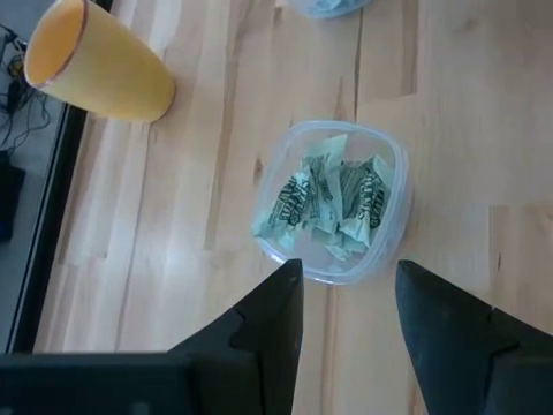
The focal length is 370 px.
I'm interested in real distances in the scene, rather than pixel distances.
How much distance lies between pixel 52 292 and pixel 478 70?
46.2cm

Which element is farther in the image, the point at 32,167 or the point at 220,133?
the point at 32,167

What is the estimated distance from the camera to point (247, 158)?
1.041 ft

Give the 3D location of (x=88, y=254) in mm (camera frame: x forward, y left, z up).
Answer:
(412, 196, -49)

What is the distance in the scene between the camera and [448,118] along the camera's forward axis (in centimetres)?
22.8

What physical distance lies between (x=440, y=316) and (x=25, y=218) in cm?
277.0

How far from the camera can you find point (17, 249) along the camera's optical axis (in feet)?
7.67

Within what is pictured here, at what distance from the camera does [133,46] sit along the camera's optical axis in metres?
0.34

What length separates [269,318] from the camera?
7.0 cm

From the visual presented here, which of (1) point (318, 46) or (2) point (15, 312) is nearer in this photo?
(1) point (318, 46)

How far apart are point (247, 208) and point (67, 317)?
245 mm

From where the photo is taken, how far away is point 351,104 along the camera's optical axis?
27.1 centimetres

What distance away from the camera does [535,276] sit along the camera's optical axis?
18.2 centimetres

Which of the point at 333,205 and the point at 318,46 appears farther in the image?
the point at 318,46

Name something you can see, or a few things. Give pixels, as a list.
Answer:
- clear tub (331, 202)

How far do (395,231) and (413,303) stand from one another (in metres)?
0.14

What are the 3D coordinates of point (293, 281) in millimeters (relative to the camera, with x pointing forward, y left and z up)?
(89, -4, -18)

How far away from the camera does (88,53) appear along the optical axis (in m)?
0.31
